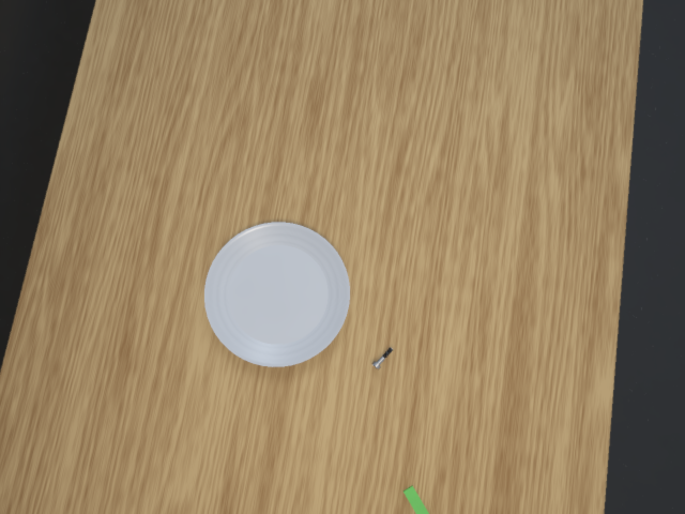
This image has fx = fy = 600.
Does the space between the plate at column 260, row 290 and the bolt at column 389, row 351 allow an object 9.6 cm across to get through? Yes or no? no
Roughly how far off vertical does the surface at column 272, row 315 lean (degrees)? about 90°
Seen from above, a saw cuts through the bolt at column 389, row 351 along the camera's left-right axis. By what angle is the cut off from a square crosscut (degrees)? about 43°
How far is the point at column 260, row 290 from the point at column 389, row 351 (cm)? about 16.6 cm
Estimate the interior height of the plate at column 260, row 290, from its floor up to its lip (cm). about 1.1 cm
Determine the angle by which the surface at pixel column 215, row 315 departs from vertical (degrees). about 66°
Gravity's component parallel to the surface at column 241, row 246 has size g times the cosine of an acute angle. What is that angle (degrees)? about 66°
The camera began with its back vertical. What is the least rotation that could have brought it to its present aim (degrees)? about 80°
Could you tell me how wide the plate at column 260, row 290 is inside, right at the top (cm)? about 16.7 cm
